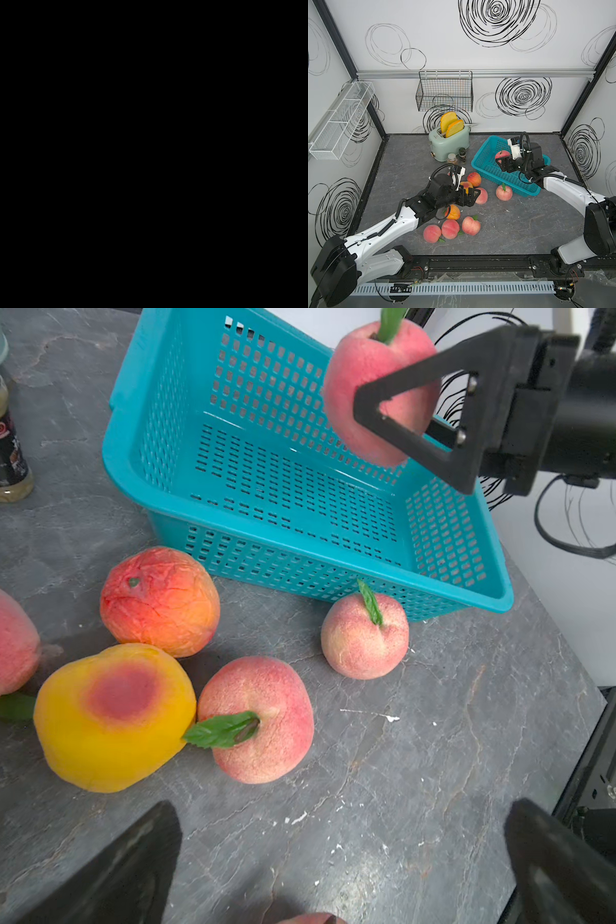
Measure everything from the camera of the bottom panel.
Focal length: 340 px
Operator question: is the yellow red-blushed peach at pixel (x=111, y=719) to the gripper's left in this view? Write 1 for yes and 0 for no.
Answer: 1
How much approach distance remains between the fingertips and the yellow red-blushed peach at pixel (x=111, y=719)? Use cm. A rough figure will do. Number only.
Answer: 7
